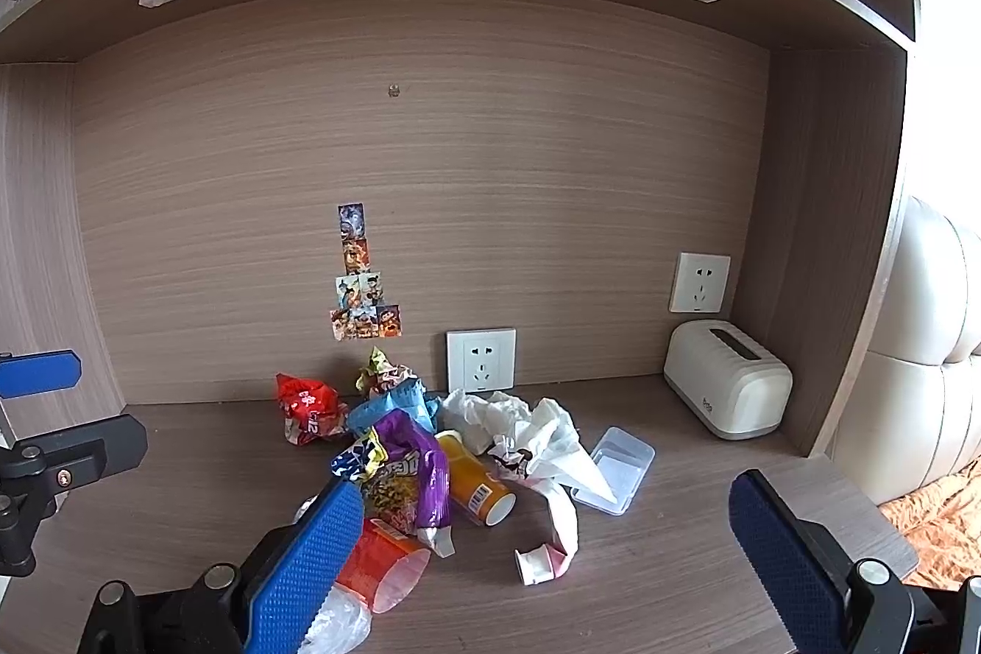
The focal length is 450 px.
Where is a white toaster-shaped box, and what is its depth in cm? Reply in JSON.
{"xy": [728, 389], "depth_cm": 48.8}
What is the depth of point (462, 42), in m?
0.379
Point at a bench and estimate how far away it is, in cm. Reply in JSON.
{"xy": [620, 653], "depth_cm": 27.3}
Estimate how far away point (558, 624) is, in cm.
29.3
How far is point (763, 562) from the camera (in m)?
0.089
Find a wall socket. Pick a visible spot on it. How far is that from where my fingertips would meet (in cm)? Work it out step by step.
Where the fingertips would meet: pixel (548, 480), depth ≈ 12.9 cm
Wall socket: pixel (480, 360), depth ≈ 55.1 cm
Ahead = object depth - fingertip depth = 55.1 - 12.9 = 42.2 cm
Right of the fingertips ≈ -8.0 cm
Down from the fingertips ≈ -3.1 cm
Straight-line distance = √(ahead² + right² + down²) = √(42.2² + (-8.0)² + (-3.1)²) = 43.1 cm
